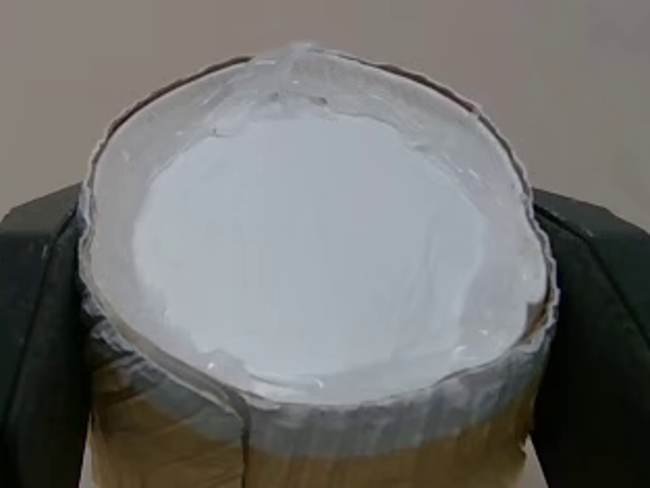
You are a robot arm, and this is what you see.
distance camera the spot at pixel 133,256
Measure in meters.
0.080 m
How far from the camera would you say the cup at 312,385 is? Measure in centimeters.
7.1 cm
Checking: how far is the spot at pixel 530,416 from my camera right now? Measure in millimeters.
86 mm
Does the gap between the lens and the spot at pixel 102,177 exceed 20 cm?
no
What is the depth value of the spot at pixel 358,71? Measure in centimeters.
10.1 cm
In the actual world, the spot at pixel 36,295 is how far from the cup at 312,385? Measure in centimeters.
2.5 cm
